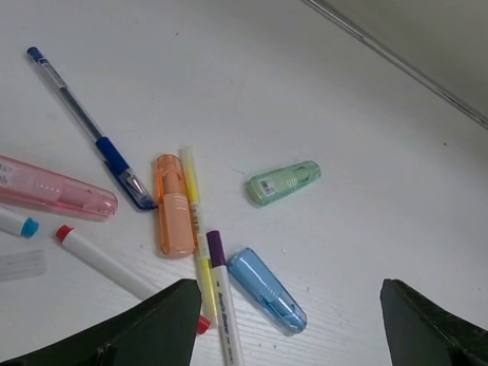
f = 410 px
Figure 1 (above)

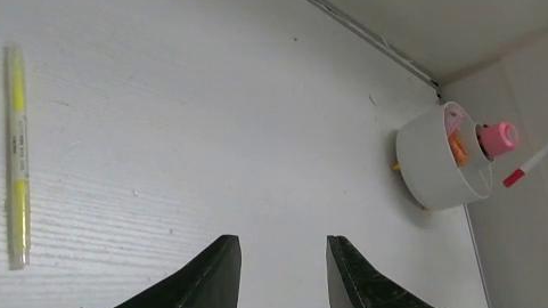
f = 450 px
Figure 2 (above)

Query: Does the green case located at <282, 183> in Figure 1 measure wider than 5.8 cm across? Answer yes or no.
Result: no
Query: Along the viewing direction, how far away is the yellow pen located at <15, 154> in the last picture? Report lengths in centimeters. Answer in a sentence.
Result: The camera is 28.3 cm from the yellow pen located at <15, 154> in the last picture.
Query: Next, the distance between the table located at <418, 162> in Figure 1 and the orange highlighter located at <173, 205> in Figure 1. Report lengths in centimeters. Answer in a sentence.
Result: It's about 33.1 cm.
